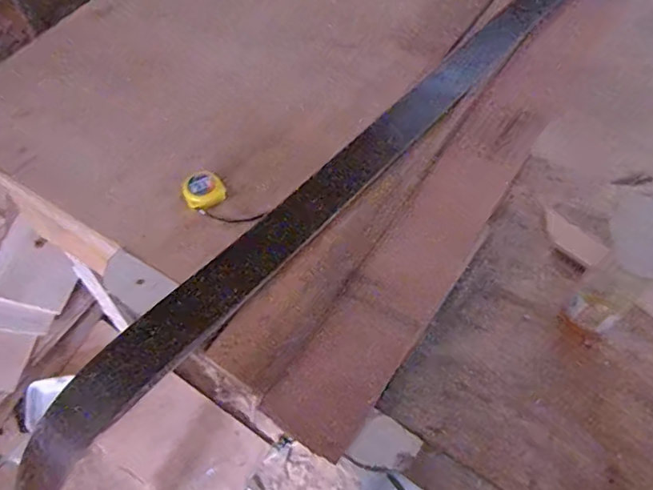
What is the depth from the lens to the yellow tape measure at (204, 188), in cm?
94.4
